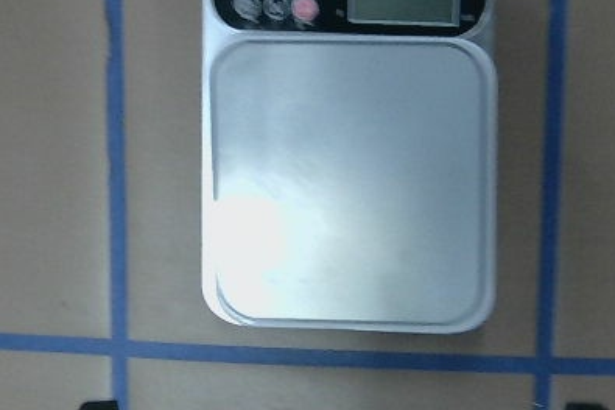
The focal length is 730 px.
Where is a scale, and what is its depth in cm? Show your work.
Pixel: (349, 77)
Edges: (203, 130), (495, 130)
Span in the image = 495 - 203 = 292 px
Physical span ≈ 14.8 cm
Distance = focal length * physical span / span in the image = 730 * 14.8 / 292 = 37.0 cm
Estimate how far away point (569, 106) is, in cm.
39.7
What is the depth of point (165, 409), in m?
0.425
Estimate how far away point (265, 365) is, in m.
0.420
